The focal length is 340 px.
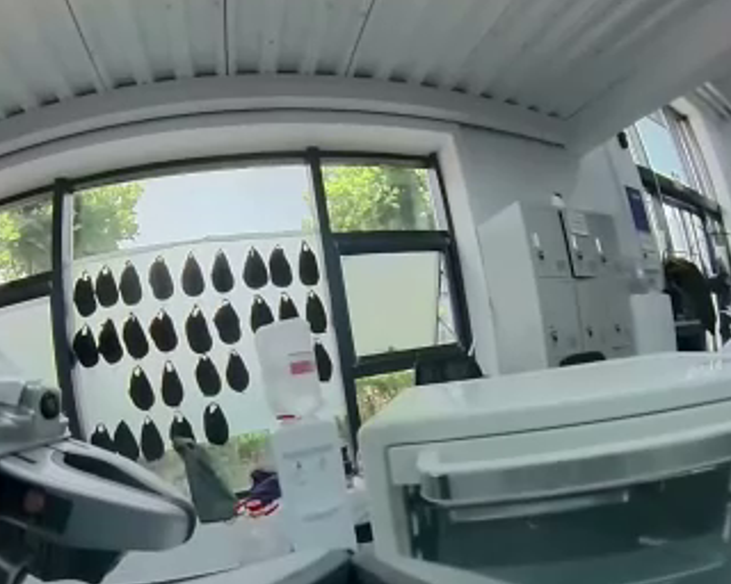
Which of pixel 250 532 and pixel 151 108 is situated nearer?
pixel 250 532

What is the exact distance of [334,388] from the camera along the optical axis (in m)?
2.103

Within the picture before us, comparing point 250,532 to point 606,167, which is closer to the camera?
point 250,532

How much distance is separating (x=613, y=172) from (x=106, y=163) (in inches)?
167.17

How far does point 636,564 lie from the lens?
202 millimetres

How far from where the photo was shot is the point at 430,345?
241.1 cm

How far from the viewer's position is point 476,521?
0.797ft

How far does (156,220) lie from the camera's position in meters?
2.092

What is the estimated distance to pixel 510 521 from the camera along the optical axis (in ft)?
0.781

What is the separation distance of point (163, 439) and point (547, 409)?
2196mm

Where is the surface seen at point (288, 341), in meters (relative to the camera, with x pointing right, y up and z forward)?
(-0.354, -0.219, 1.566)

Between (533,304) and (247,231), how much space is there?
1.791m

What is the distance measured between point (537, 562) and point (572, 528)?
1.73 inches

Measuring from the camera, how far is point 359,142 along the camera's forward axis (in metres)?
2.512

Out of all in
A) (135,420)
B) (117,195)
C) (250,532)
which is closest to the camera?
(250,532)

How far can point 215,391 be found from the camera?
1938mm

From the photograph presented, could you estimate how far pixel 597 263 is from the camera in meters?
2.042

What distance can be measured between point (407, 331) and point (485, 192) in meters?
1.151

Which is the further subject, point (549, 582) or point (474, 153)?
point (474, 153)

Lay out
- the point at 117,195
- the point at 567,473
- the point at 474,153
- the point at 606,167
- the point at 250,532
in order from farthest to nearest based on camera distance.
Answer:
the point at 606,167, the point at 474,153, the point at 117,195, the point at 250,532, the point at 567,473

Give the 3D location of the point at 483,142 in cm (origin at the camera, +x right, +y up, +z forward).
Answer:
(88.3, 117.2, 262.6)

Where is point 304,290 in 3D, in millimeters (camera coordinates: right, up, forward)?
(-392, 13, 2259)

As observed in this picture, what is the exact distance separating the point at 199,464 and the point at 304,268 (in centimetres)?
136.4
